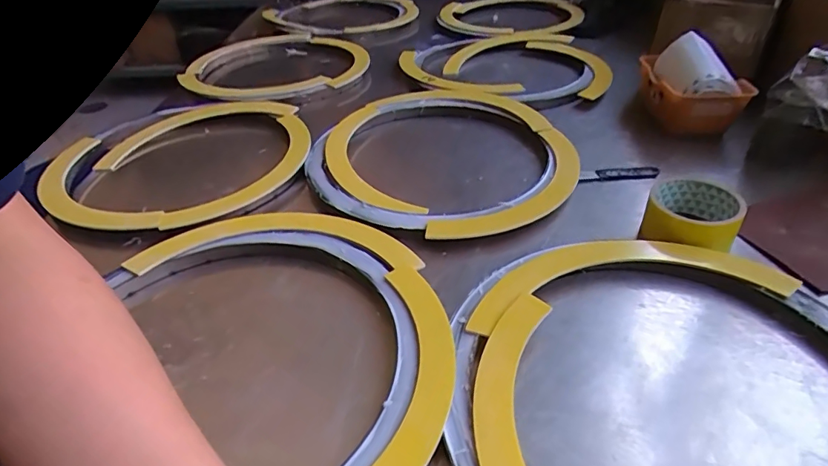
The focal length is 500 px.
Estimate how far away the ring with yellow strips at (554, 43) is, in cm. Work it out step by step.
Opposite edges: (399, 67), (610, 67)
Actual span ~ 37.3 cm
Span in pixels = 610 - 399 = 211 px
Depth = focal length * actual span / span in pixels = 500 * 37.3 / 211 = 88.4 cm
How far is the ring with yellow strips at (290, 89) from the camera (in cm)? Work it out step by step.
Opposite edges: (176, 77), (370, 59)
Actual span ~ 37.1 cm
Span in pixels = sqrt((370 - 176)**2 + (77 - 59)**2) = 195 px
Depth = focal length * actual span / span in pixels = 500 * 37.1 / 195 = 95.1 cm
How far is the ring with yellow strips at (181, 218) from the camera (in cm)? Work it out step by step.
Opposite edges: (41, 204), (309, 131)
Actual span ~ 38.1 cm
Span in pixels = sqrt((309 - 41)**2 + (204 - 131)**2) = 278 px
Depth = focal length * actual span / span in pixels = 500 * 38.1 / 278 = 68.5 cm
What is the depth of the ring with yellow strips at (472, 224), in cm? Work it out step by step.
Opposite edges: (305, 164), (581, 164)
Actual span ~ 36.2 cm
Span in pixels = 581 - 305 = 276 px
Depth = focal length * actual span / span in pixels = 500 * 36.2 / 276 = 65.6 cm
